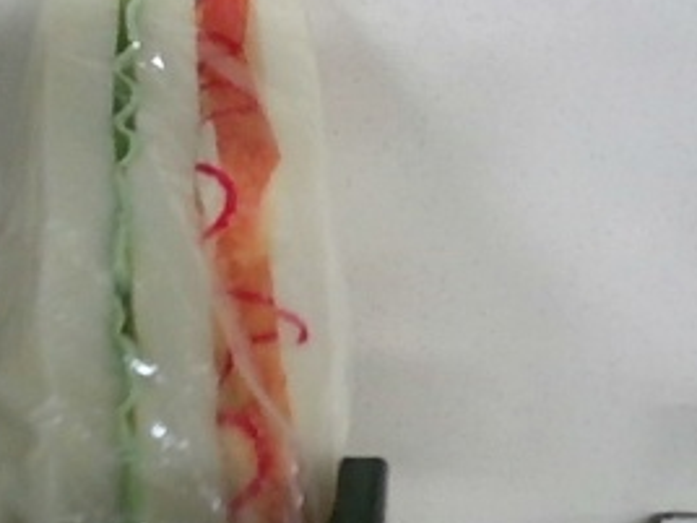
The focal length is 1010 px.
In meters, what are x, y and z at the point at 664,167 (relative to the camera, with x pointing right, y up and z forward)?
(0.076, 0.022, 0.235)

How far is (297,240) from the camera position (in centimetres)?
18.5

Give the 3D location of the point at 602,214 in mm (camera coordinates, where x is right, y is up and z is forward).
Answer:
(61, 11, 238)

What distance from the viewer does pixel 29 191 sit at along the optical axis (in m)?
0.166

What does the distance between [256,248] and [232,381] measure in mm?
22

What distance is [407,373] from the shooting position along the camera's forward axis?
250 mm

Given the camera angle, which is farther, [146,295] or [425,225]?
[425,225]

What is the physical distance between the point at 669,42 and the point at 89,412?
152 mm

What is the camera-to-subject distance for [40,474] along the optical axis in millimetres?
151

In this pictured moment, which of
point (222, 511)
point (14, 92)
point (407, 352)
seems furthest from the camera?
point (407, 352)

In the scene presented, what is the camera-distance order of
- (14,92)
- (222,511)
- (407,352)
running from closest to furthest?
(222,511), (14,92), (407,352)

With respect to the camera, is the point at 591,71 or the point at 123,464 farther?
the point at 591,71

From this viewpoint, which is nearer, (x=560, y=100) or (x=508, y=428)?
(x=560, y=100)

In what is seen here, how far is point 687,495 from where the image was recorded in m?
0.261

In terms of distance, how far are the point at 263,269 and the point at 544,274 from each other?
0.329 feet

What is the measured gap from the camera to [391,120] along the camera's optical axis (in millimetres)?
232

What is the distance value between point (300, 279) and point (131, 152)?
3.6cm

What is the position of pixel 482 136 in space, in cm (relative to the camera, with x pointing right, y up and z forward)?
(3.1, 2.9, 23.3)

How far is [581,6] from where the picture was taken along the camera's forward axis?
0.224 metres

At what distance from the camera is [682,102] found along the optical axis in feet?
0.755

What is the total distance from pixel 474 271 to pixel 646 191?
4.6 cm

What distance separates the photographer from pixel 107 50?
0.170 meters

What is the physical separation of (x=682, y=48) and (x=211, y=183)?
0.123m
